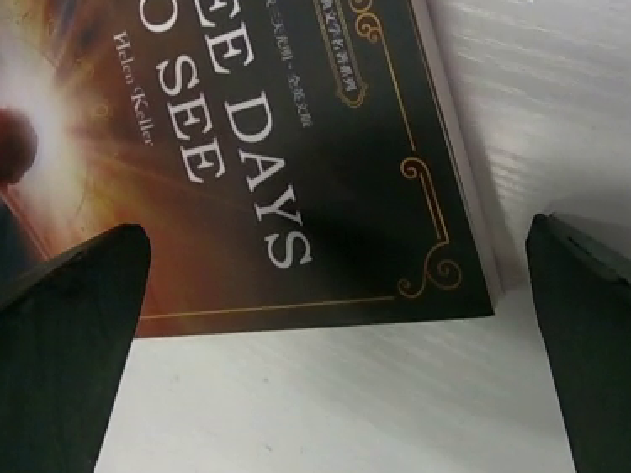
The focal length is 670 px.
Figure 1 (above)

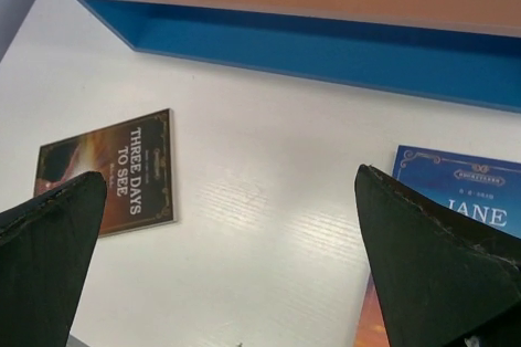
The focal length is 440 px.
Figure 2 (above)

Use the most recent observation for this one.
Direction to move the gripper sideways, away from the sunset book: right.
